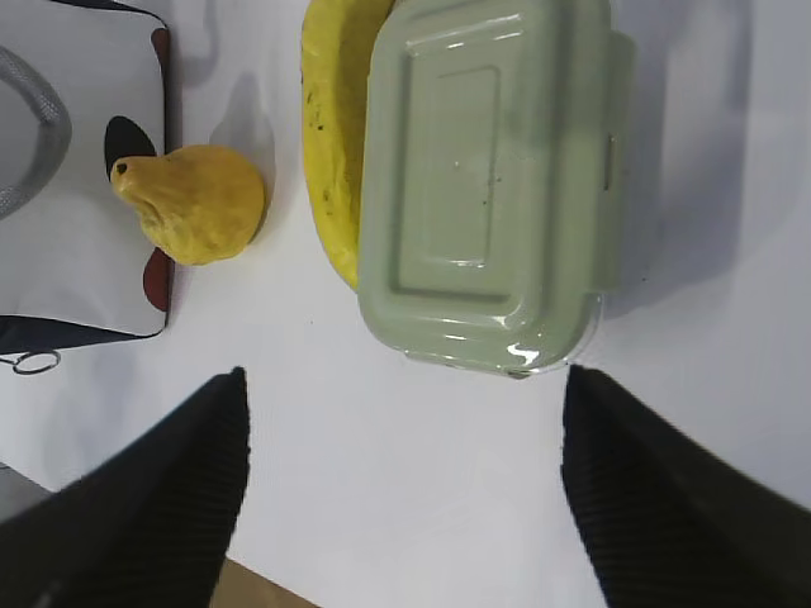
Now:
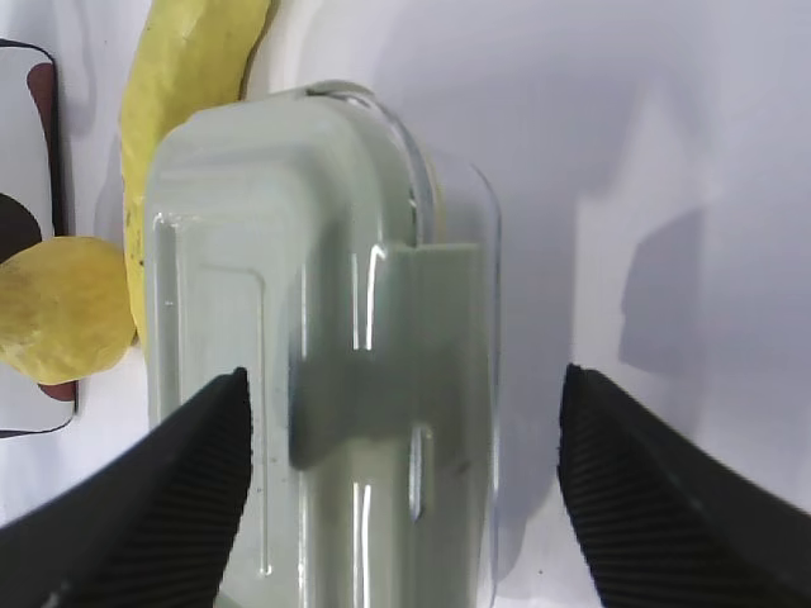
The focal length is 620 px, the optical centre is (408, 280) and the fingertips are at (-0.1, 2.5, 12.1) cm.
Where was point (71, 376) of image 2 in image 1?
[210, 254]
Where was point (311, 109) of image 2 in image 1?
out of view
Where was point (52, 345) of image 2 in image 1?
[205, 220]
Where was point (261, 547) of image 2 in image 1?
[484, 240]
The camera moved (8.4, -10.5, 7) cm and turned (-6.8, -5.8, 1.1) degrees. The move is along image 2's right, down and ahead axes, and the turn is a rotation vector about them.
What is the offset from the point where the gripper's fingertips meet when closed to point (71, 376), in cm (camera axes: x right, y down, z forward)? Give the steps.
Match in image 1: (210, 254)
Lens distortion: small
Corrected for the turn = (210, 254) rotated by (6.8, 5.8, -1.1) degrees = (274, 184)
Shift in x = 274 - 71 = 203 px
Pixels from centre = 274 - 408 = -134 px
Depth = (focal length × move right - pixels from centre × move ahead) / shift = (620 × 8.4 - (-134) × 7) / 203 = (5208 - (-938)) / 203 = 6146 / 203 = 30.3 cm
Right of the camera ≈ -16.3 cm
Down from the camera ≈ 4.6 cm
From the fingertips = (right, down, depth) - fingertips = (-16.3, 4.6, 30.3) - (-0.1, 2.5, 12.1) = (-16.2, 2.1, 18.2) cm
Between the fingers? no
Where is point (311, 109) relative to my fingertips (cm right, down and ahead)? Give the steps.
Match in image 1: out of view, so can't triangulate
Estimated depth ≈ 13.1 cm
Right of the camera = (x - centre x) × depth / focal length = (311 - 408) × 13.1 / 620 = -2.0 cm
Down from the camera = (y - centre y) × depth / focal length = (109 - 280) × 13.1 / 620 = -3.6 cm
From the fingertips = (right, down, depth) - fingertips = (-2.0, -3.6, 13.1) - (-0.1, 2.5, 12.1) = (-1.9, -6.1, 1.0) cm
Between the fingers? no
